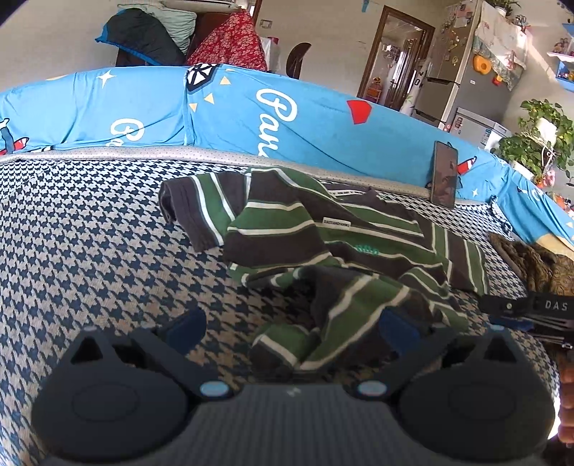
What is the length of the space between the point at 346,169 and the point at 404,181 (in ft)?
0.50

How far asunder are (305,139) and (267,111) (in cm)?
9.5

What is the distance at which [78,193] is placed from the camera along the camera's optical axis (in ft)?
1.00

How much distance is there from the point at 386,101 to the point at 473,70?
306.0cm

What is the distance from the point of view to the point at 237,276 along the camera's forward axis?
0.27 metres

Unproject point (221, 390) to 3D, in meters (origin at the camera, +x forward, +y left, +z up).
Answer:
(0.058, 0.018, -0.035)

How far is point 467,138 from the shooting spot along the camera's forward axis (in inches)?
56.84

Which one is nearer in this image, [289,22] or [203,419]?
[203,419]

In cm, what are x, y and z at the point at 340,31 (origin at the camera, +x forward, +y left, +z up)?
(284.0, -67.7, 307.8)

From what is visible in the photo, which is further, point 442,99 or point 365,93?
point 365,93

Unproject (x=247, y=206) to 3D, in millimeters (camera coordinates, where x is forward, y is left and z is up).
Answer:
(298, 51, 47)

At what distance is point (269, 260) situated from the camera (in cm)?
28.6

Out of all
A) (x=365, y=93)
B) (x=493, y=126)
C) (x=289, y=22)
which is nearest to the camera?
(x=493, y=126)

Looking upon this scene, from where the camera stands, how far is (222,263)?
286mm

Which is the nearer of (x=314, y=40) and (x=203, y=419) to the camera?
(x=203, y=419)

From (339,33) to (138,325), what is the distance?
4172 mm

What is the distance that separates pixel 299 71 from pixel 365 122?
1.78m

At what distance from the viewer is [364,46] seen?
9.697 ft

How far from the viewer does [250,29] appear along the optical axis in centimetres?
101.3

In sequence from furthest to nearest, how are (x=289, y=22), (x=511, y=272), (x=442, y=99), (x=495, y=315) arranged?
(x=289, y=22) → (x=442, y=99) → (x=511, y=272) → (x=495, y=315)

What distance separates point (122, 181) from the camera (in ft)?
1.14

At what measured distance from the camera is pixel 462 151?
1.884 ft

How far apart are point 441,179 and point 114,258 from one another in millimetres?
655
